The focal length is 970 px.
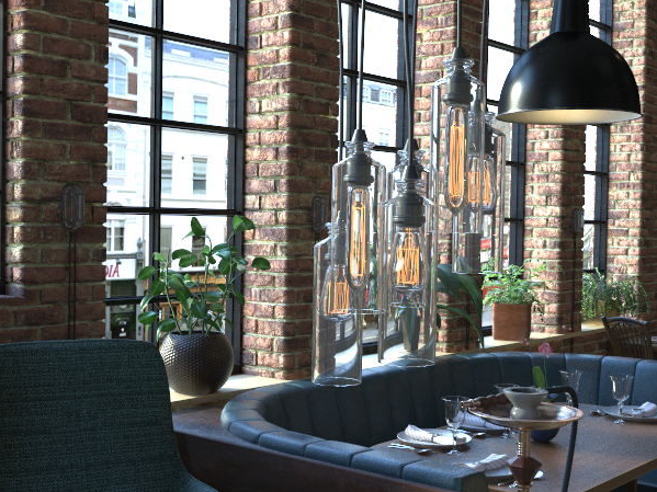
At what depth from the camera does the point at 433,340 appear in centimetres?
130

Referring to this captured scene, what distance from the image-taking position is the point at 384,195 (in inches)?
55.2

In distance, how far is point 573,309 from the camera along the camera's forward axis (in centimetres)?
592

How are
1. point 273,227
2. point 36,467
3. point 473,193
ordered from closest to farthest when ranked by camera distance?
point 473,193
point 36,467
point 273,227

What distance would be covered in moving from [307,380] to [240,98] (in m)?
1.21

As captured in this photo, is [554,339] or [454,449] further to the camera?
[554,339]

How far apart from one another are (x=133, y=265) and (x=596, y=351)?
11.8ft

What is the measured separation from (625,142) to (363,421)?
3.70m

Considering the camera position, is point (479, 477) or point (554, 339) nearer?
point (479, 477)

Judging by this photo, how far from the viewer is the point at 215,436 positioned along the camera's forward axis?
3.00 meters

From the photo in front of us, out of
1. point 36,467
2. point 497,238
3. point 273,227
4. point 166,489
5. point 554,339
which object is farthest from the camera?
point 554,339

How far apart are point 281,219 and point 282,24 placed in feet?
2.58

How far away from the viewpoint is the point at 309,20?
395 cm

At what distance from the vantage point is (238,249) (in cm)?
405

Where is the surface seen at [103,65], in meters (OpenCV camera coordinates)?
(-0.74, -0.60, 3.18)

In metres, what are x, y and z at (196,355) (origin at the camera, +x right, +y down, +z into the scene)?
(-0.48, 0.40, 3.48)

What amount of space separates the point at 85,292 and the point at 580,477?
170 cm

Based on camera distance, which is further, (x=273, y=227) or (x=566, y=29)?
(x=273, y=227)

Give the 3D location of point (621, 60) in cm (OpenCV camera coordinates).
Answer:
(103, -65, 344)

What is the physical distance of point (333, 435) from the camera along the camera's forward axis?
12.5ft

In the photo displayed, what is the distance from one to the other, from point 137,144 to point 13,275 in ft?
2.81

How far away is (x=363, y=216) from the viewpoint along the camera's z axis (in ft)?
4.52

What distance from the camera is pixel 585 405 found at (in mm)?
4330
